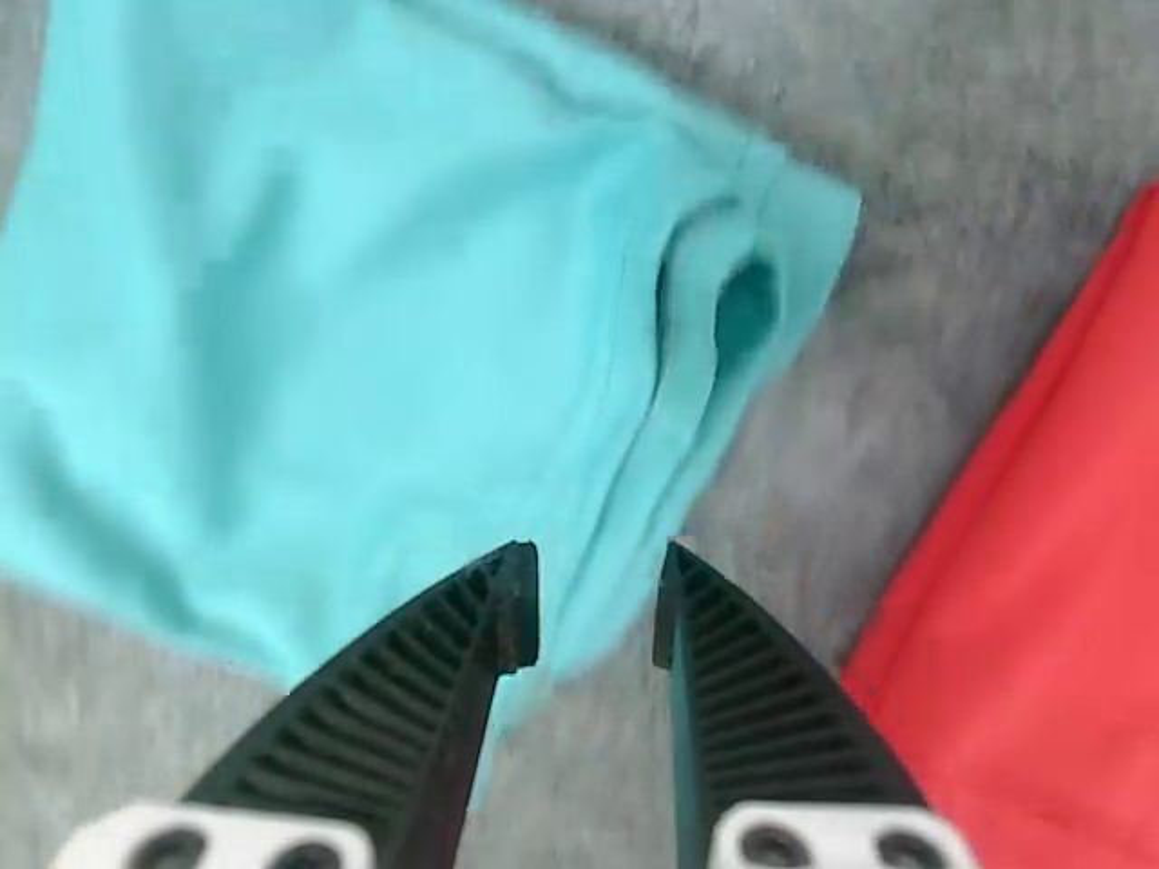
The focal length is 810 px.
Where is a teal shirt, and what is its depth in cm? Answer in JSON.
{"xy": [328, 308], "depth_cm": 19.8}
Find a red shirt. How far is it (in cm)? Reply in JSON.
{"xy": [1042, 618], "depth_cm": 19.4}
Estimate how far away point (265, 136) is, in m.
0.188
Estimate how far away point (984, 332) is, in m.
0.203
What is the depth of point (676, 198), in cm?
18.8
